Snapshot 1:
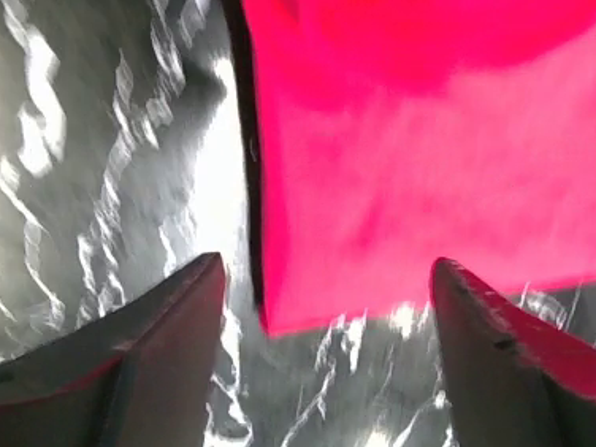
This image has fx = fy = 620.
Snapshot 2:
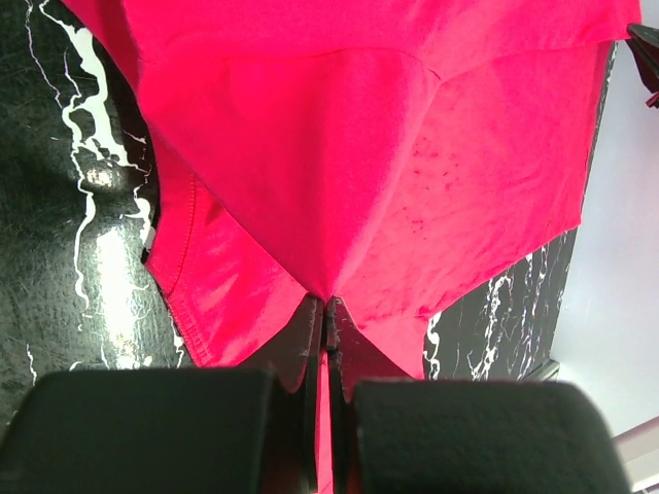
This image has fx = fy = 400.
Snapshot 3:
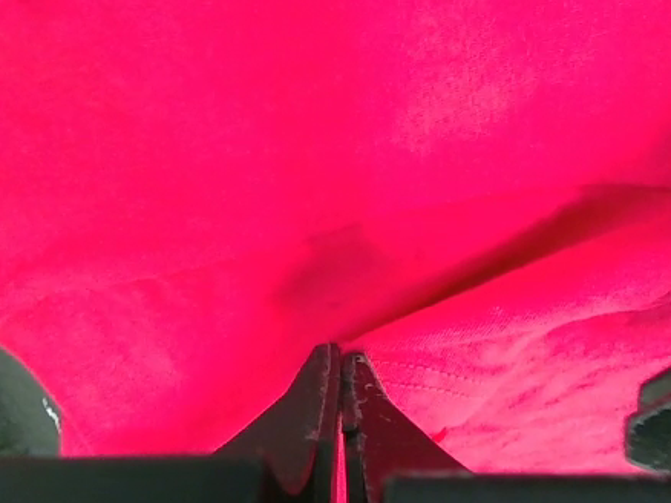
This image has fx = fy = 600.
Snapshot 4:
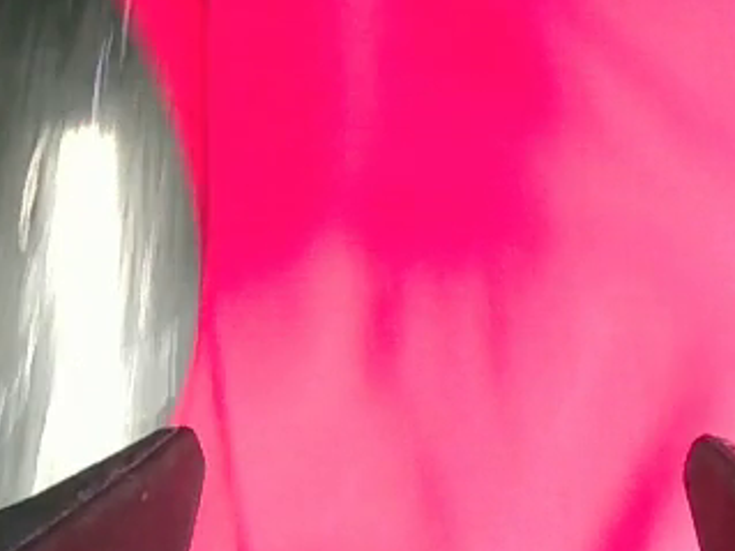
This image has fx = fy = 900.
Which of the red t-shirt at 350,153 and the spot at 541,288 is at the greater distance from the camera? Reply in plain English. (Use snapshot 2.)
It's the spot at 541,288.

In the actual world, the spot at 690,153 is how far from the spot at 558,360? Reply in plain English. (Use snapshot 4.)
Roughly 2.4 inches.

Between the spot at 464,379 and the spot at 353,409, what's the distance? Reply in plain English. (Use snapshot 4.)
1.1 inches or so.

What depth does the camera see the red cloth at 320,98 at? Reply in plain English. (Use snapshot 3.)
5.6 inches, roughly.

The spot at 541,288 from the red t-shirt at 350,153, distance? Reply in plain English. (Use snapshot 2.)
About 22.4 inches apart.

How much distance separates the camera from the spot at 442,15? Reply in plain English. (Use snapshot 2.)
Approximately 12.0 inches.

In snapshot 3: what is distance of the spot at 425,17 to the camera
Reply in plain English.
About 5.3 inches.

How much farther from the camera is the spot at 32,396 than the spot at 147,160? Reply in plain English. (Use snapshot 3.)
It's 1.5 inches farther away.

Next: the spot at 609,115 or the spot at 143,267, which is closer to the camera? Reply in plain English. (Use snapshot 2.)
The spot at 143,267 is closer to the camera.

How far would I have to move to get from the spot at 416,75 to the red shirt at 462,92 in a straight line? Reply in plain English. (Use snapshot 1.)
They're about 1.1 inches apart.

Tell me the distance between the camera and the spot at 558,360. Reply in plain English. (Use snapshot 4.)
Close to 8.8 inches.

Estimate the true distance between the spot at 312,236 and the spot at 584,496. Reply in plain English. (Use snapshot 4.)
Approximately 3.9 inches.

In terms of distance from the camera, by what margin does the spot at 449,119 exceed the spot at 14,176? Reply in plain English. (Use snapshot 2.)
I'd say 7.5 inches.

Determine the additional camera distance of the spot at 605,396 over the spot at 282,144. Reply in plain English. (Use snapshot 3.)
1.5 inches.

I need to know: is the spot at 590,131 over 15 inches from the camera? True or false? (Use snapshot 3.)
False

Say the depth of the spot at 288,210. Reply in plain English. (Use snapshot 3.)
The spot at 288,210 sits about 6.1 inches away.

